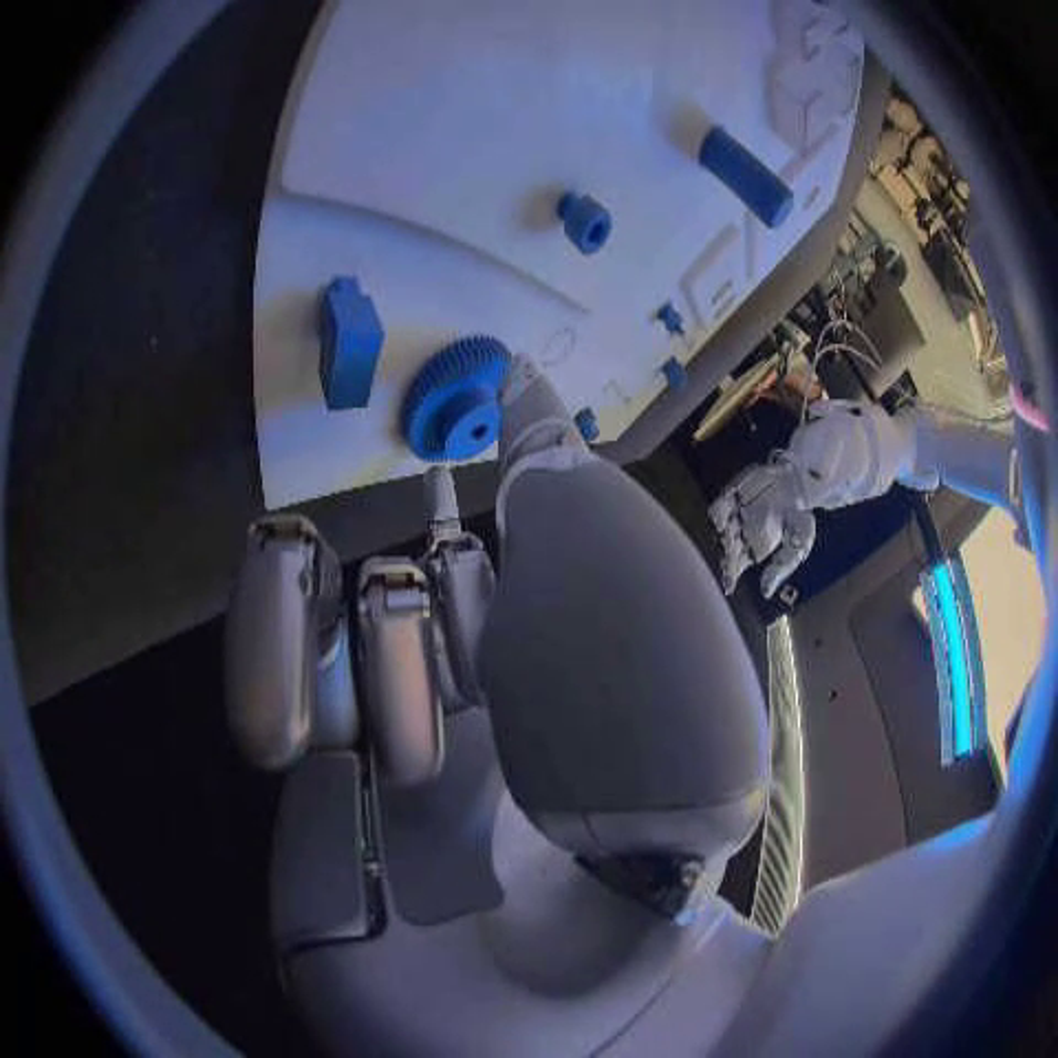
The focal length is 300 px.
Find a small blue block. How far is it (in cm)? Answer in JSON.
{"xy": [349, 342], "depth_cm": 6.1}
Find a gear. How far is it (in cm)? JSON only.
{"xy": [457, 395], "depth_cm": 12.1}
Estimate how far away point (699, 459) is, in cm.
225.1
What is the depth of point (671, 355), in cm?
27.1
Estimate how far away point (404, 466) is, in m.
0.15
